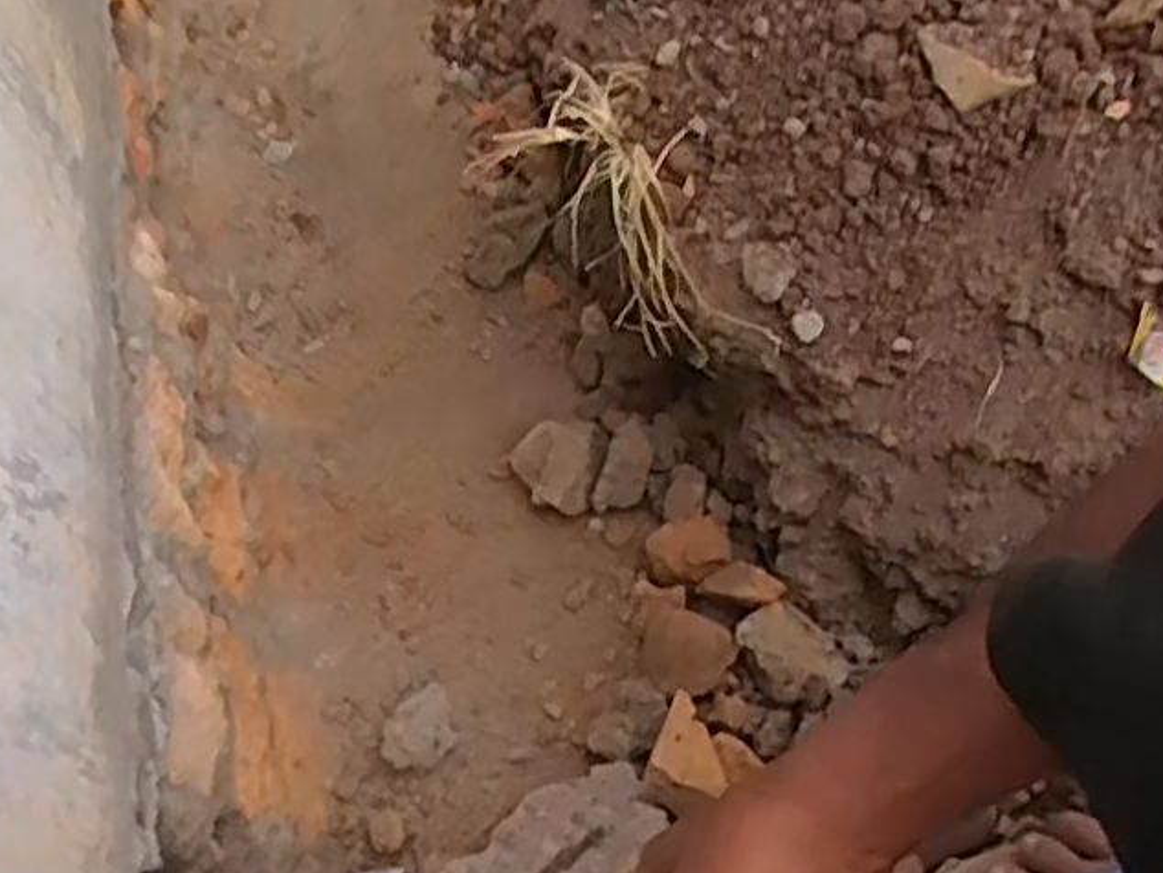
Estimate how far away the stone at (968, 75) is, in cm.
62.2
